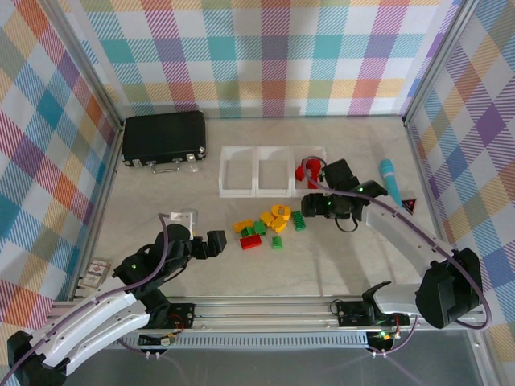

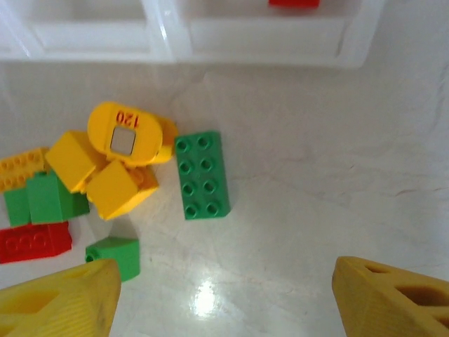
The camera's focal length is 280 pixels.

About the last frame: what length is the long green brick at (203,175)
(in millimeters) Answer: 62 mm.
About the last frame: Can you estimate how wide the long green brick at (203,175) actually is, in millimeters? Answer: 33 mm.
